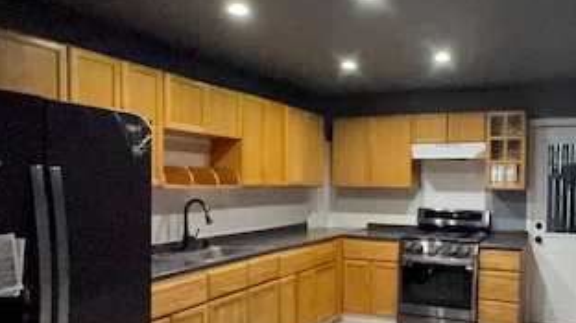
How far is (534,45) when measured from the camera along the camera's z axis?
315 centimetres

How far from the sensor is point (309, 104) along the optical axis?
5625mm

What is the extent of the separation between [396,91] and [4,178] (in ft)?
12.7

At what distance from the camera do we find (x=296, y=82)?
4979mm

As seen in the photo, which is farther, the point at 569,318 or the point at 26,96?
the point at 569,318

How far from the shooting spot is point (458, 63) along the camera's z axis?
3797 mm

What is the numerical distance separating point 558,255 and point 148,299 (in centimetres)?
378

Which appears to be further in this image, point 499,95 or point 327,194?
point 327,194

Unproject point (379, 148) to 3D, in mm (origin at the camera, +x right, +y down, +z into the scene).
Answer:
(1032, -143, 5106)

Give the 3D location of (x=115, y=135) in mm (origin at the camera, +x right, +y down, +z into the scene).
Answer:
(-771, -109, 2527)

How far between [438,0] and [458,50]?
983mm

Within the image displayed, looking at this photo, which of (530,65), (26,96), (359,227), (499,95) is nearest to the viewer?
(26,96)

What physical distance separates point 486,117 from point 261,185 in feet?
7.62

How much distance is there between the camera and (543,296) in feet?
14.0

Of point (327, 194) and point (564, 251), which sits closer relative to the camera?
point (564, 251)

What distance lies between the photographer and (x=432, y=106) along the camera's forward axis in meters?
5.00

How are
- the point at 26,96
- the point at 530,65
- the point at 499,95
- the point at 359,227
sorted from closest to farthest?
1. the point at 26,96
2. the point at 530,65
3. the point at 499,95
4. the point at 359,227

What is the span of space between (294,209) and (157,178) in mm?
2230

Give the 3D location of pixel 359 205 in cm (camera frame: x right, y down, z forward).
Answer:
(88, 53, 555)

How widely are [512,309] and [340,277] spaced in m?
1.78

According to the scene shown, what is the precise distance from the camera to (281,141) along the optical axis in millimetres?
4642

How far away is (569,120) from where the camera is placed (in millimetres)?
4203

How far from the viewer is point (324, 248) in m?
4.60
